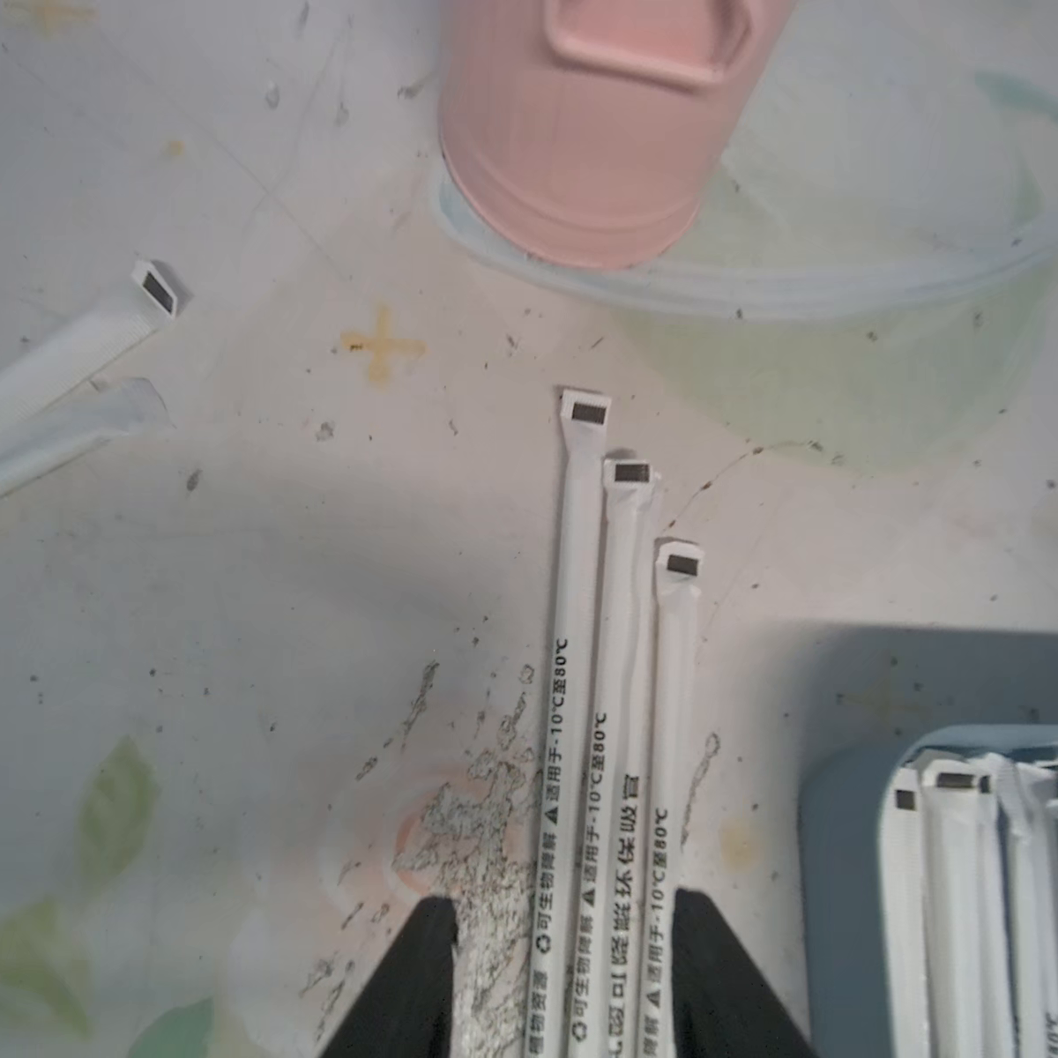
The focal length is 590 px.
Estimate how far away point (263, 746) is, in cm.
15.4
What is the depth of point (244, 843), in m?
0.149
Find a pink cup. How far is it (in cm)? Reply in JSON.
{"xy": [594, 97], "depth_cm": 13.8}
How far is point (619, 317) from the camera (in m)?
0.195
